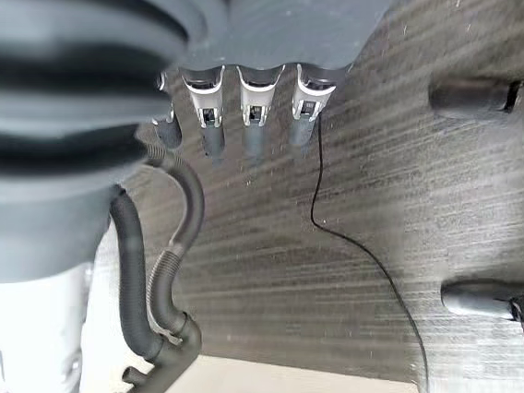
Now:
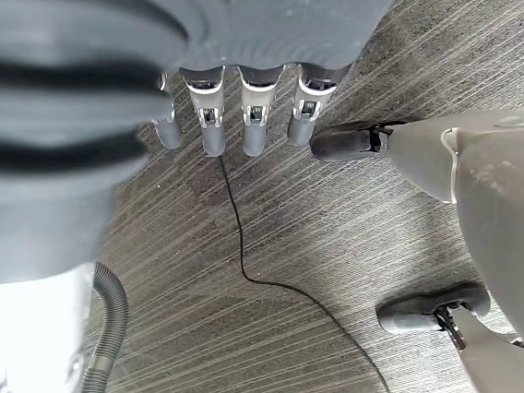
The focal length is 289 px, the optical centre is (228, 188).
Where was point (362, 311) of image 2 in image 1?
[425, 283]
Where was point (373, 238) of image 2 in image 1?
[466, 211]
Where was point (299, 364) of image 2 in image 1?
[339, 315]
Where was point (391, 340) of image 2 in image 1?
[447, 319]
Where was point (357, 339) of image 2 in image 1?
[410, 308]
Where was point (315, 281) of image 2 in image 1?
[383, 242]
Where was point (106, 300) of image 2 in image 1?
[188, 200]
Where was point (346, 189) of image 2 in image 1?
[454, 152]
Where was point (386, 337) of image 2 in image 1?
[442, 314]
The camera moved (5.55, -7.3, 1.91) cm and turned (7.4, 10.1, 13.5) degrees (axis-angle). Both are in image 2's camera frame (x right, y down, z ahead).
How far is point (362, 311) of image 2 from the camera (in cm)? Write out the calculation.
Match in image 1: (425, 283)
Lens distortion: small
With the camera's turn undone = (425, 283) rotated by (-7.4, -10.1, -13.5) degrees = (383, 273)
Disparity in y = 273 - 311 = -38 px
Pixels from centre = 273 - 188 = 85 px
Depth = (focal length × move down - pixels from centre × move ahead) / disparity = (289 × (-7.3) - 85 × 1.91) / (-38) = (-2109.7 - 162.35) / (-38) = -2272.05 / (-38) = 59.8 cm
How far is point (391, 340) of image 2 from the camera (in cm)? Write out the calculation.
Match in image 1: (447, 319)
Lens distortion: small
With the camera's turn undone = (447, 319) rotated by (-7.4, -10.1, -13.5) degrees = (411, 301)
Disparity in y = 301 - 340 = -39 px
Pixels from centre = 301 - 188 = 113 px
Depth = (focal length × move down - pixels from centre × move ahead) / disparity = (289 × (-7.3) - 113 × 1.91) / (-39) = (-2109.7 - 215.83) / (-39) = -2325.53 / (-39) = 59.6 cm
